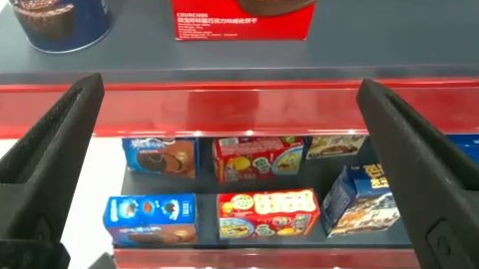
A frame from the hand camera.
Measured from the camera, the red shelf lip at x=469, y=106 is 20.8cm away.
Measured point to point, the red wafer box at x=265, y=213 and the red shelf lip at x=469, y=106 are 33.9cm apart.
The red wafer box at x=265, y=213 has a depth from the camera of 49.5cm.
